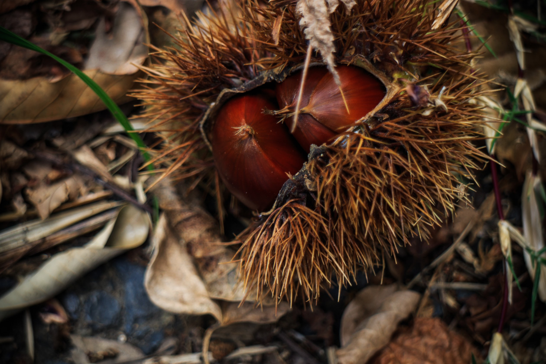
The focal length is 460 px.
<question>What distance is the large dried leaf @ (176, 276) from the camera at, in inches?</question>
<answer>Around 5.3 inches.</answer>
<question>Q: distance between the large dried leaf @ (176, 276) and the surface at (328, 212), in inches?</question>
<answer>Just about 2.2 inches.</answer>
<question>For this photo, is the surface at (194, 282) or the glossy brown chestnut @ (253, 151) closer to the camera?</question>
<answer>The nearer one is the glossy brown chestnut @ (253, 151).</answer>
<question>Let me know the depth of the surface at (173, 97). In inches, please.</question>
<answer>Roughly 4.7 inches.</answer>
